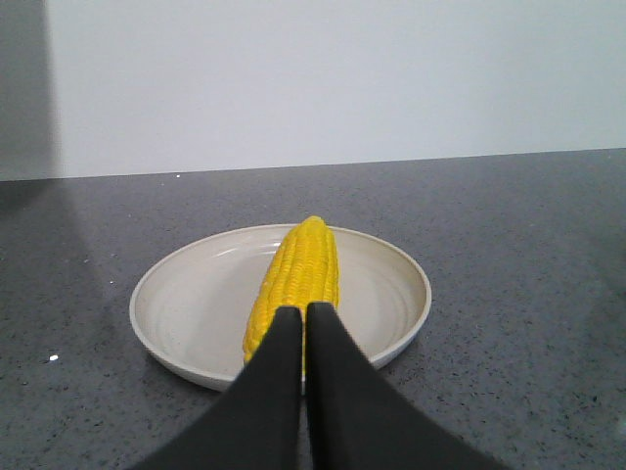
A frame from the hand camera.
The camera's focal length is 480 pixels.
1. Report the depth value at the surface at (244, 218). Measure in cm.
49.7
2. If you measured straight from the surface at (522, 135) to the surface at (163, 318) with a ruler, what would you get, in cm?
59.5
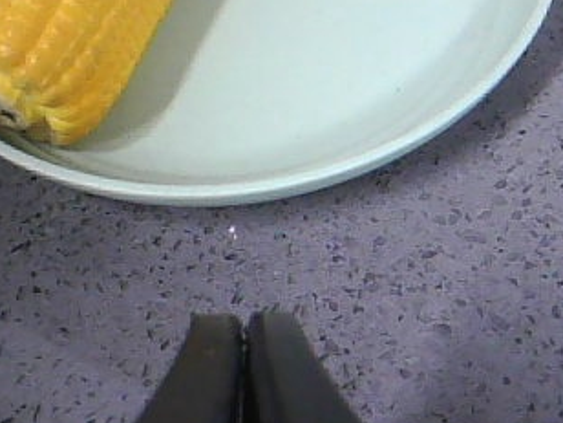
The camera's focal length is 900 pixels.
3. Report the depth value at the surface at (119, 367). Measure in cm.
20.5
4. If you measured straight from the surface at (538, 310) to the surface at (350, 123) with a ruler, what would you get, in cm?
6.2
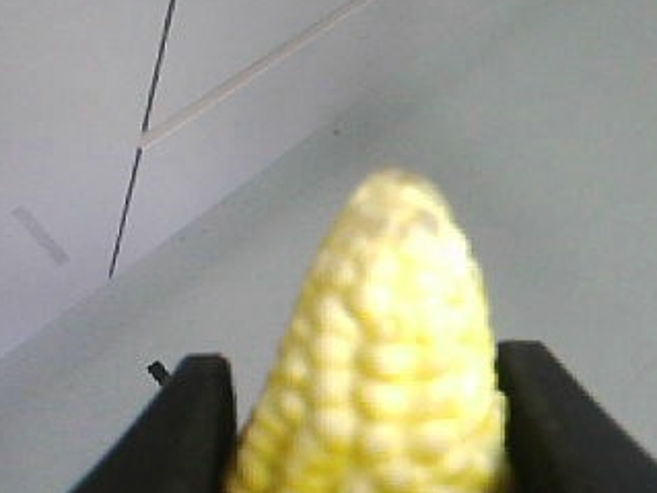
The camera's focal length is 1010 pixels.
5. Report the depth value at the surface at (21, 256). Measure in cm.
90.2
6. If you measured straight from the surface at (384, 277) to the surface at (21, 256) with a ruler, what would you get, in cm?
85.3
